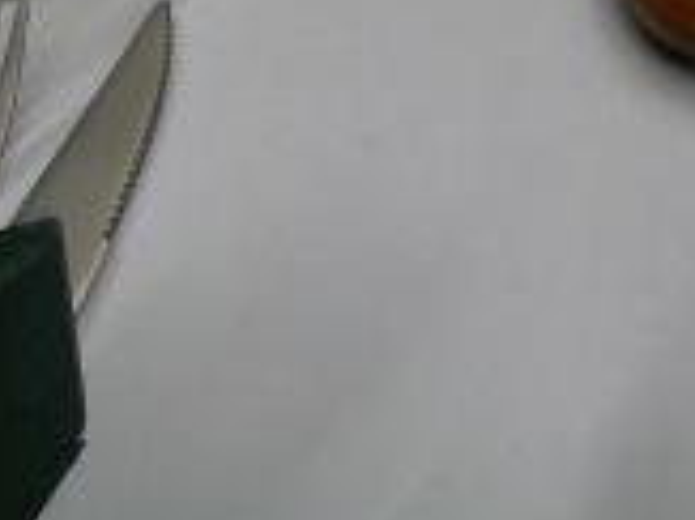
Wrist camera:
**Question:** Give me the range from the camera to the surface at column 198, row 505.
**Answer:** approx. 6.1 in

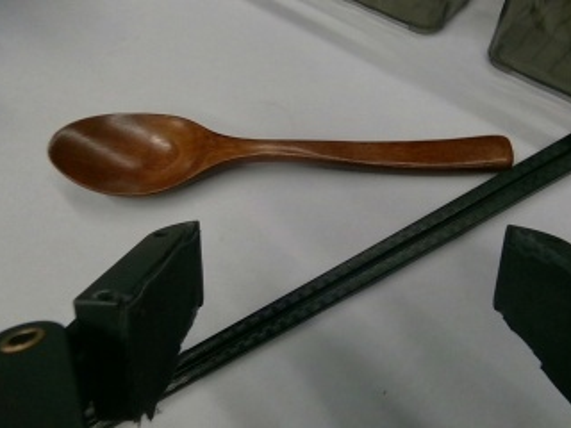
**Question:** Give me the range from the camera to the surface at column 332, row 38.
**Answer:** approx. 7.6 in

